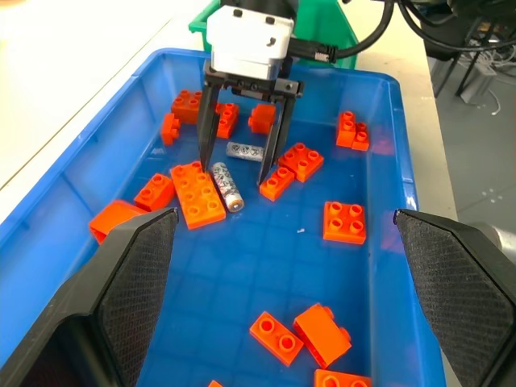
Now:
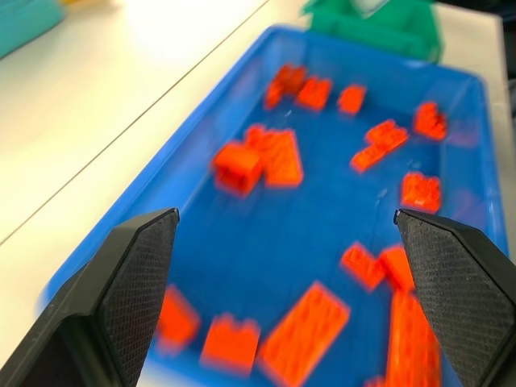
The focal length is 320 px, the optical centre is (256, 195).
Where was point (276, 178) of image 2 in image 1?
hidden
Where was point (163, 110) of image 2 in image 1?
[40, 165]
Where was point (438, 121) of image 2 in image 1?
[359, 130]
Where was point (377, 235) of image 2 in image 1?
[296, 285]
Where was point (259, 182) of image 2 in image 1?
hidden
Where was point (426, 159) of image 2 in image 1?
[351, 176]
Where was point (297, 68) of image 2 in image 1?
[195, 93]
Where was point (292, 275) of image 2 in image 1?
[186, 363]
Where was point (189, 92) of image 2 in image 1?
hidden
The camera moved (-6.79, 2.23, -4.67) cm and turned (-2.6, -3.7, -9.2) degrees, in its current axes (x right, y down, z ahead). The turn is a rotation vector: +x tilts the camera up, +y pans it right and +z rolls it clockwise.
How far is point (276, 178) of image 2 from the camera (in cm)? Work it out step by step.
In image 1: hidden, so can't triangulate
Depth ≈ 28.1 cm
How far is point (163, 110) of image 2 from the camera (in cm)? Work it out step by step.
In image 1: (40, 165)
Lens distortion: small
Without the rotation = (40, 165) rotated by (2.6, 3.7, 9.2) degrees = (76, 120)
Parallax in x = 76 - 163 = -87 px
Pixels from centre = 76 - 256 = -180 px
Depth = (focal length * move right - pixels from centre * move ahead) / parallax = (320 * (-6.79) - (-180) * (-4.67)) / (-87) = (-2172.8 - 840.6) / (-87) = -3013.4 / (-87) = 34.6 cm
